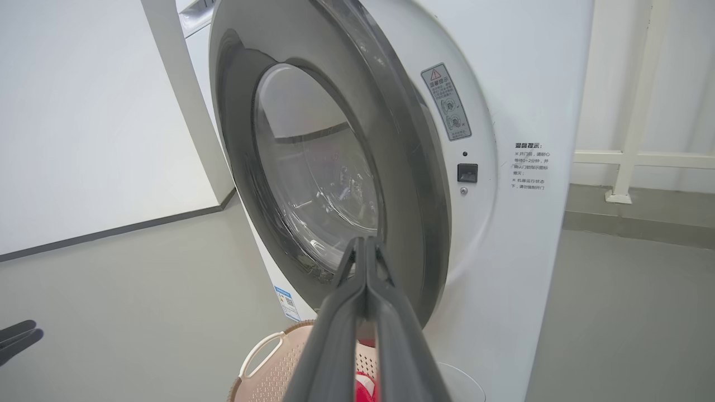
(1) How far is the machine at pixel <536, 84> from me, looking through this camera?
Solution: Around 22.3 centimeters.
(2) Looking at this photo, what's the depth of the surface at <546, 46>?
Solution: Around 20.9 centimeters.
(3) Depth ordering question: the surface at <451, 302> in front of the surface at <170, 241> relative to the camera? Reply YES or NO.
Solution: YES.
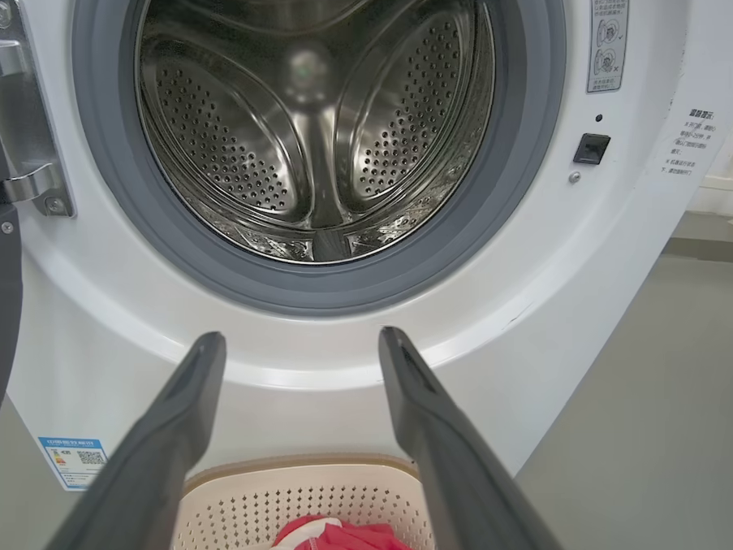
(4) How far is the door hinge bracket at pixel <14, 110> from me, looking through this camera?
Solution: Around 19.8 centimeters.
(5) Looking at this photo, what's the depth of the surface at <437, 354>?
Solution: Around 38.7 centimeters.
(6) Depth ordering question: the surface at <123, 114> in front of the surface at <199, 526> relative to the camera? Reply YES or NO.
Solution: YES.
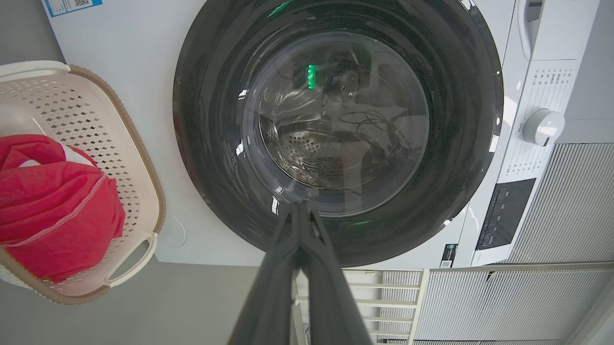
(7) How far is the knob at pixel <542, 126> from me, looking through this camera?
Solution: Around 30.7 centimeters.
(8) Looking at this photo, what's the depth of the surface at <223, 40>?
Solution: Around 28.9 centimeters.
